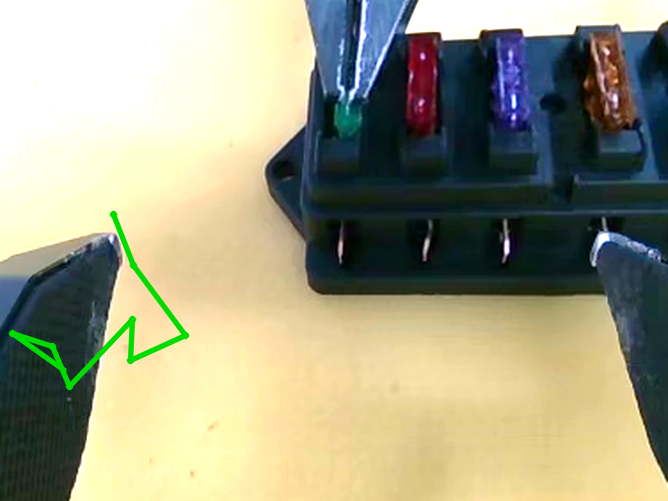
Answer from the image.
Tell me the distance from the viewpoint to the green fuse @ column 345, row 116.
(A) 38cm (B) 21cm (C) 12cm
(C) 12cm

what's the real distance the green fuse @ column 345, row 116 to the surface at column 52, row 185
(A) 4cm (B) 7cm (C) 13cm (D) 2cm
(B) 7cm

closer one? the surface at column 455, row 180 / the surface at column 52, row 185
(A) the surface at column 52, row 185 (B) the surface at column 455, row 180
(B) the surface at column 455, row 180

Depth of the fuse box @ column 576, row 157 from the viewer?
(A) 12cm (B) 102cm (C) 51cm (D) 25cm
(A) 12cm

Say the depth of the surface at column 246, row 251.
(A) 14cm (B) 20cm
(A) 14cm

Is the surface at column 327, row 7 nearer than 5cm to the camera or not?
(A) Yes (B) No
(B) No

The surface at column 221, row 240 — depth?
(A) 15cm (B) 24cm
(A) 15cm

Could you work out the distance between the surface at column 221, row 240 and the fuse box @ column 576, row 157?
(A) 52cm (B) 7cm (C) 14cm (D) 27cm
(B) 7cm

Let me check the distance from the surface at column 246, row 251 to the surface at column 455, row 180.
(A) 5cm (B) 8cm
(A) 5cm

